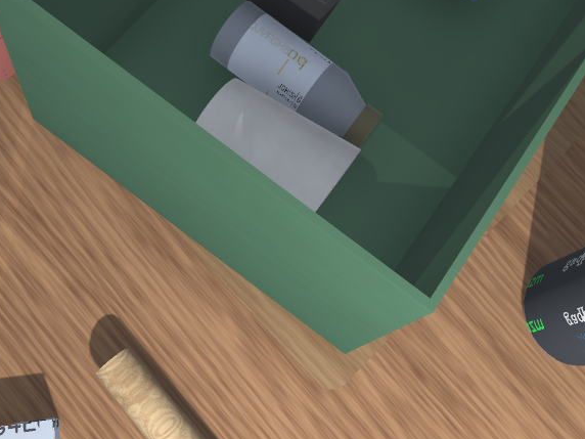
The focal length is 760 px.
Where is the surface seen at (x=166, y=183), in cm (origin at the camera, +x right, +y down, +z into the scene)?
(-7.3, -2.1, 43.8)

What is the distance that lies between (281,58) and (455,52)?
0.512 feet

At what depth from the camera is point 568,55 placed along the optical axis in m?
0.45

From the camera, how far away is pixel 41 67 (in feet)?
1.33

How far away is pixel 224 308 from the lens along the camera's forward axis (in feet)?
1.63

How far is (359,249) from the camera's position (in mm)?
342

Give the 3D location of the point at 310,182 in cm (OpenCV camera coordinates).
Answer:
(1.1, -2.2, 45.3)

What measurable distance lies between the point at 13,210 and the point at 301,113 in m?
0.20

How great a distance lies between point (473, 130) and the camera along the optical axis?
1.840ft

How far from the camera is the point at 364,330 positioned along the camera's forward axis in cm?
42.8

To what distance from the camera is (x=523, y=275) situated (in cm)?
54.0

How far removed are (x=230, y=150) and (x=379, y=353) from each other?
220 mm

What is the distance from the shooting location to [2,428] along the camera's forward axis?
43.1 cm

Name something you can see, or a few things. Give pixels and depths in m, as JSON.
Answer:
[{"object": "cup", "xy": [278, 141], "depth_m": 0.458}, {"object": "bottle", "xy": [293, 73], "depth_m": 0.498}]
